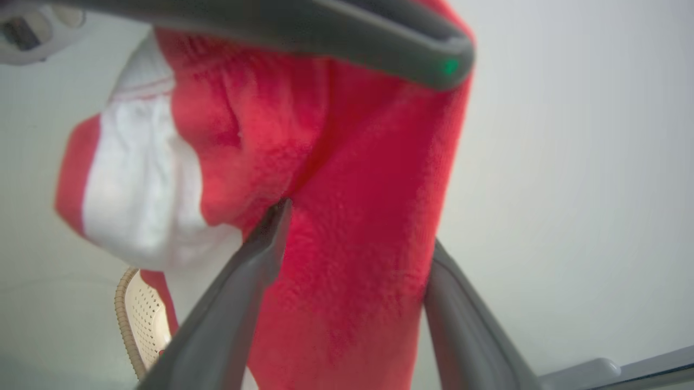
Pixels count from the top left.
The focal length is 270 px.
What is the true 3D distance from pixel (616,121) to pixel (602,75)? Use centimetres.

6.4 centimeters

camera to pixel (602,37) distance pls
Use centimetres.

33.7 centimeters

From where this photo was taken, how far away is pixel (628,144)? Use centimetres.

34.5 centimeters

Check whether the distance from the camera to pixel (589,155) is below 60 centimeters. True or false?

true

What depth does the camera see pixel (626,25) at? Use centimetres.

33.0 centimeters

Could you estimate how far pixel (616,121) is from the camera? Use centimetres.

33.8 centimeters

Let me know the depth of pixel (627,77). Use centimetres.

33.7 centimeters

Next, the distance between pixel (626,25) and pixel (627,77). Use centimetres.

7.0 centimeters

